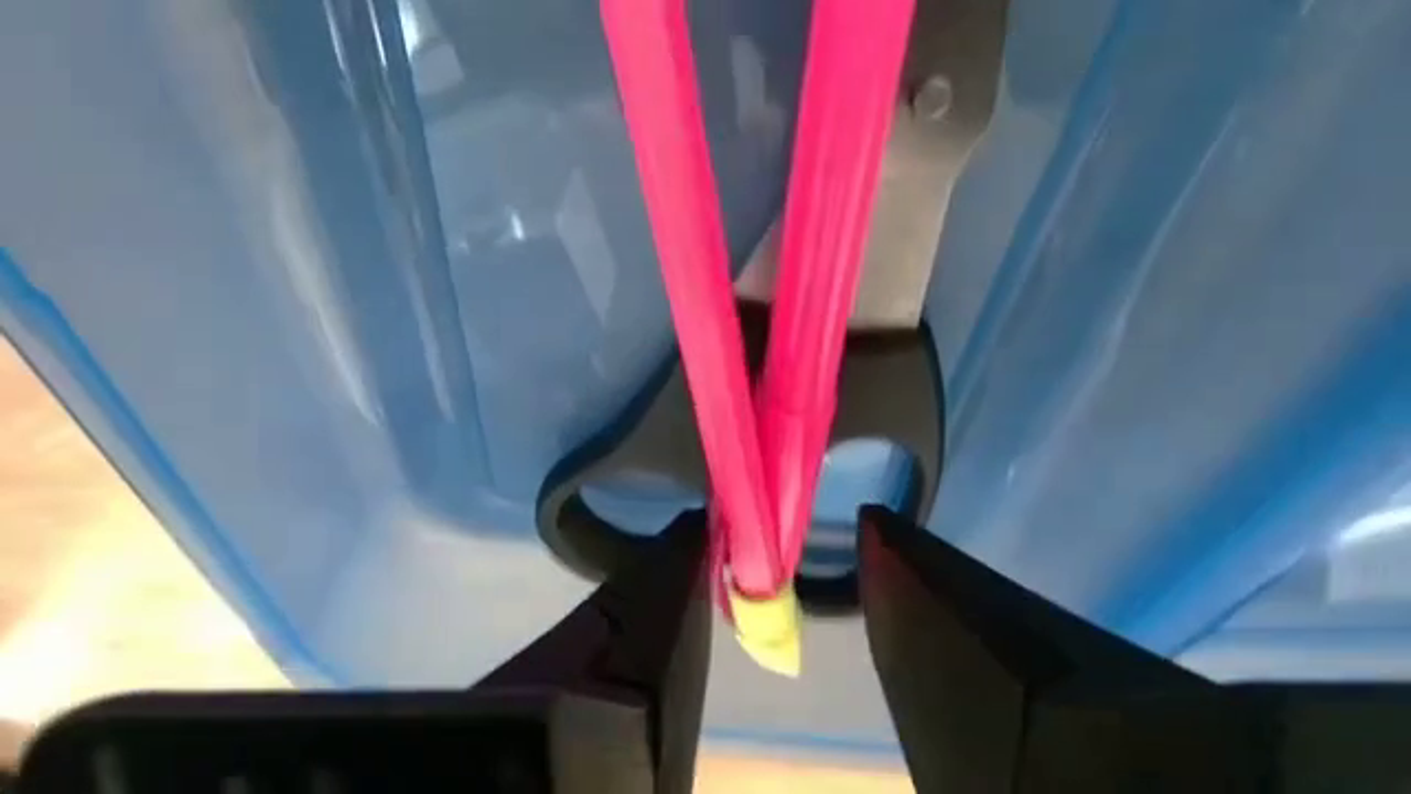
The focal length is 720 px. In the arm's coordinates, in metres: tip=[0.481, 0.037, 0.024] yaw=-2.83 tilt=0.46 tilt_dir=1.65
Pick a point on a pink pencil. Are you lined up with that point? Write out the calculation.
Pink pencil: pixel (739, 376)
Going straight down, the gripper lands at: (776, 529)
Error right in the image ≈ -0.006 m
Error up in the image ≈ 0.027 m
Image right, in the arm's axes = (cos(yaw), sin(yaw)) = (cos(-2.83), sin(-2.83)) = (-0.952, -0.307)
Image up, in the arm's axes = (-sin(yaw), cos(yaw)) = (0.307, -0.952)
Move = error right × image right + error up × image up = -0.006 × (-0.952, -0.307) + 0.027 × (0.307, -0.952) = (0.014, -0.024) m
Goal = tip + move = (0.481, 0.037) + (0.014, -0.024) = (0.495, 0.013) m
Distance to move = √(0.014² + (-0.024)²) = 0.028 m
Lined up (within 0.02 m)? 0.028 ≥ 0.02, so no
